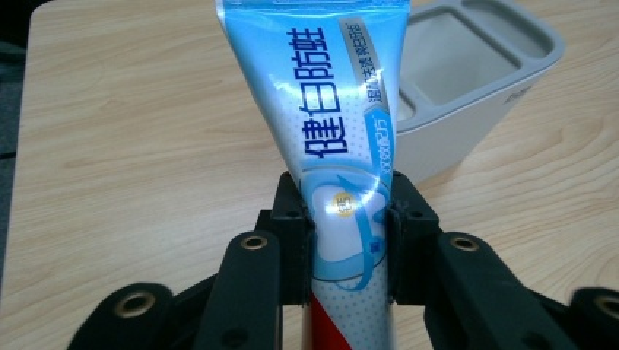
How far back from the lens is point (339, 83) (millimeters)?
~91 millimeters
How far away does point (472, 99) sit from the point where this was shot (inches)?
~6.5 inches
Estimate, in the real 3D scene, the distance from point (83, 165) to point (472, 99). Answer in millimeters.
~290 millimeters
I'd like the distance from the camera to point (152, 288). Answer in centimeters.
~6.1 centimeters
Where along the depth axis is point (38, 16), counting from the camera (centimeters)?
~34.6 centimeters
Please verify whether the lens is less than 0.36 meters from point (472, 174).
yes
